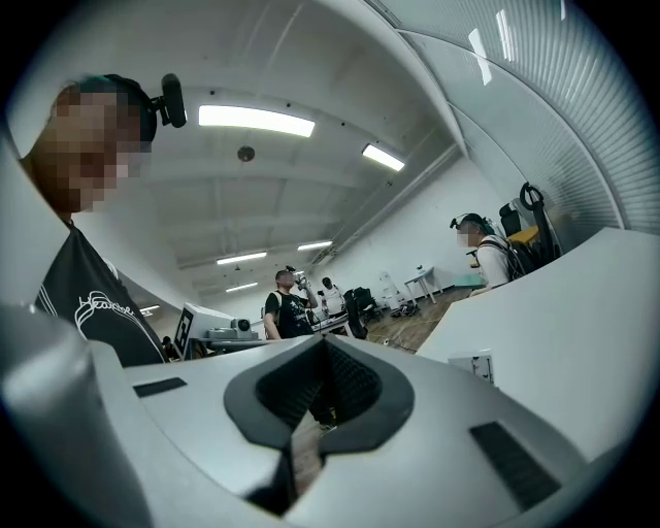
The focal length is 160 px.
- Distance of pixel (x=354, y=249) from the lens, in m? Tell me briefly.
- Roughly 6.04 m from the viewpoint.
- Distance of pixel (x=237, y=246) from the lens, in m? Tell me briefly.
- Roughly 4.59 m from the viewpoint.
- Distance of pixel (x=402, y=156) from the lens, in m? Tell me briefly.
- Roughly 3.53 m from the viewpoint.
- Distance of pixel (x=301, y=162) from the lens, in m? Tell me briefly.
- Roughly 2.94 m from the viewpoint.
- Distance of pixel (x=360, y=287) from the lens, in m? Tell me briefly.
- Roughly 5.86 m from the viewpoint.
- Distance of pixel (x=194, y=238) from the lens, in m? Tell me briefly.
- Roughly 3.44 m from the viewpoint.
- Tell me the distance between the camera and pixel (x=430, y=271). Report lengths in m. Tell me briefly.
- Around 3.87 m.
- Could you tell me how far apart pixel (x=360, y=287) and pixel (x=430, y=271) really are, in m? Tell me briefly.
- Approximately 2.65 m.
